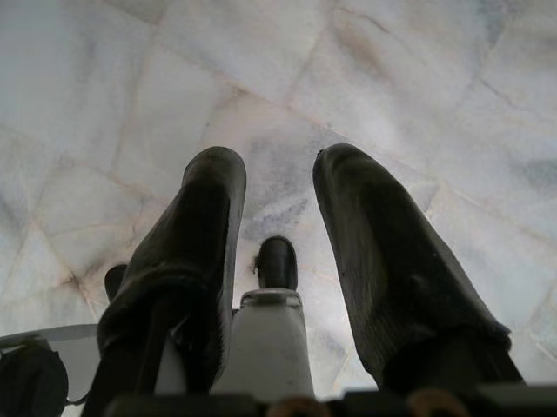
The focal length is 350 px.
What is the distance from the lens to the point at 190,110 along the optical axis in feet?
2.127

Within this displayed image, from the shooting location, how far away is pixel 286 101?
0.640 meters

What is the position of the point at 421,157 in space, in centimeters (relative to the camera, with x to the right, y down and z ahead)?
(26.1, -8.5, 64.0)

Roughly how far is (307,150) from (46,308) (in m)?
0.589

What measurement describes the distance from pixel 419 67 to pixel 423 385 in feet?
2.150

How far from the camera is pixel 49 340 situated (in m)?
0.367

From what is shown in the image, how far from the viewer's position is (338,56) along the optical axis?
63.2cm

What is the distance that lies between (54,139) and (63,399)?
1.627ft

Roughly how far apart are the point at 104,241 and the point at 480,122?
28.72 inches

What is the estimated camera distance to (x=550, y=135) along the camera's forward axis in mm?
633

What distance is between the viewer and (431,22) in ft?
2.040

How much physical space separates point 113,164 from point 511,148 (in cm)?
73.1

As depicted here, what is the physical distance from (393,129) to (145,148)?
17.92 inches

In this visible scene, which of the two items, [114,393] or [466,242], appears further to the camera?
[466,242]

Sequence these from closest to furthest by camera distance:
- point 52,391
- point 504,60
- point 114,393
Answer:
1. point 114,393
2. point 52,391
3. point 504,60

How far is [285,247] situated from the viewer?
646 mm

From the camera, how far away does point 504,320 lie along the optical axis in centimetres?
65.3

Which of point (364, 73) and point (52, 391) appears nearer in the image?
point (52, 391)

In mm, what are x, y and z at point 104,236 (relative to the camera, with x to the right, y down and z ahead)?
(-329, 61, 670)

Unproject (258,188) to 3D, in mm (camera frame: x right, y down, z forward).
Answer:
(-35, -28, 654)

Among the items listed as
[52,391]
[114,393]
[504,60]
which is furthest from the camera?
[504,60]

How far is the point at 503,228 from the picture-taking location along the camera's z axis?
646 mm
